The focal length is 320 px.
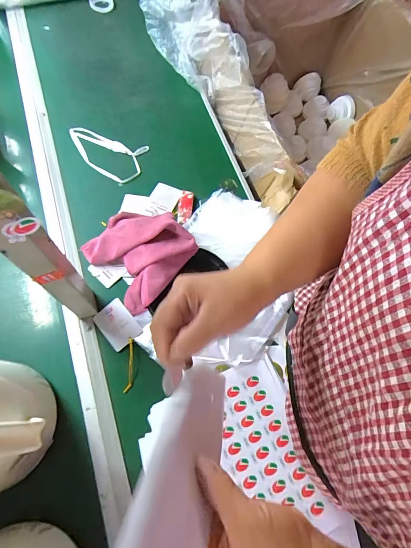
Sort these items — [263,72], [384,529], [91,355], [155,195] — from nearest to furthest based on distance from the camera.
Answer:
[384,529]
[91,355]
[155,195]
[263,72]

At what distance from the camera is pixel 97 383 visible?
46.9 centimetres

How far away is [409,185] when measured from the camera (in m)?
0.215

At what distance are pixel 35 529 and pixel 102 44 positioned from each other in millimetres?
920

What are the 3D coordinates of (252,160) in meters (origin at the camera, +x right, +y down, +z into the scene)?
(0.094, -0.227, 0.640)

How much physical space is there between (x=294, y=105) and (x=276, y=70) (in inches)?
4.65

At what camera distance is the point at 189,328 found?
27.3 cm

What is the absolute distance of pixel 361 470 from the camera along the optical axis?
0.250 metres

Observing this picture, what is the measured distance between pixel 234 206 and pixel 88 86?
0.422 meters

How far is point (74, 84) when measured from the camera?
68.2 cm

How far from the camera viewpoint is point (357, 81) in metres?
0.934

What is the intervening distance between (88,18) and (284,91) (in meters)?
0.578

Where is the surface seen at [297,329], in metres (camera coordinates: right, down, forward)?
(0.107, 0.064, 0.374)

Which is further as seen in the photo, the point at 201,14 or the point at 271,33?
the point at 271,33

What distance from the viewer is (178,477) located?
0.750ft

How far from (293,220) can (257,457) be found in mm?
332

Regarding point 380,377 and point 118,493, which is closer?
point 380,377

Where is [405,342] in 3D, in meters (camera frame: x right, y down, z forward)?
(0.129, 0.044, 0.207)

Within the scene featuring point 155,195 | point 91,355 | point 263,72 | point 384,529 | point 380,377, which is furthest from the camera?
point 263,72

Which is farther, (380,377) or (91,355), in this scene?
(91,355)

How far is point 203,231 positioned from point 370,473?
413mm

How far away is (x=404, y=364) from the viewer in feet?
0.683

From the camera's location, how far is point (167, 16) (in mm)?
737
